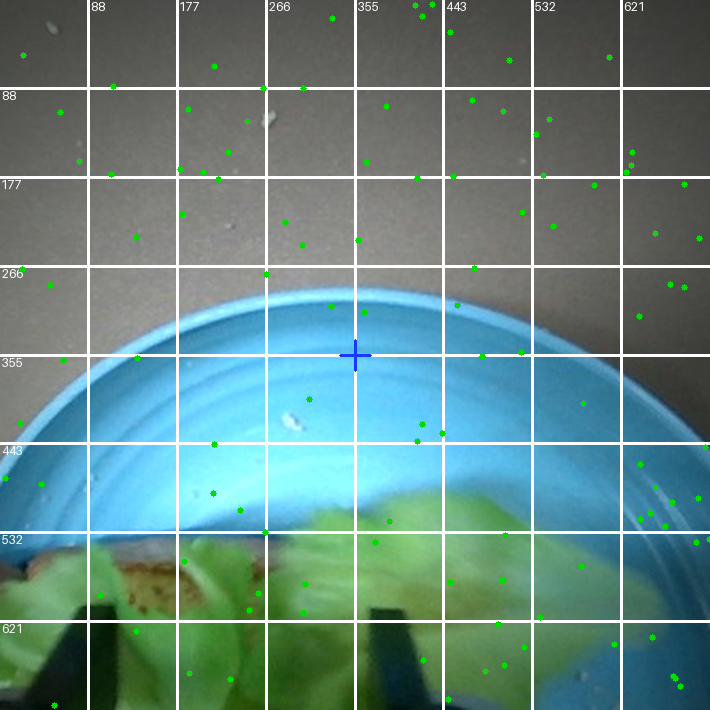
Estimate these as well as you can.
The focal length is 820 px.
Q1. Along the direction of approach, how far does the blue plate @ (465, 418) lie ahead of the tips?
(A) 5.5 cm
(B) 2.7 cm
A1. (B)

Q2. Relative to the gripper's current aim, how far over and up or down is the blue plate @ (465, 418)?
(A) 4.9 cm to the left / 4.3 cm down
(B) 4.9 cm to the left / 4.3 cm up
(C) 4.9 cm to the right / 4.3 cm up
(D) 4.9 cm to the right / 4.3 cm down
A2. (C)

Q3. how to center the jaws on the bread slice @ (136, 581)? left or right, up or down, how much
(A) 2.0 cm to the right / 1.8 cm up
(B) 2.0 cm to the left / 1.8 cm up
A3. (B)

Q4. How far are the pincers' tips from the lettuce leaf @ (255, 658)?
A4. 0.8 cm

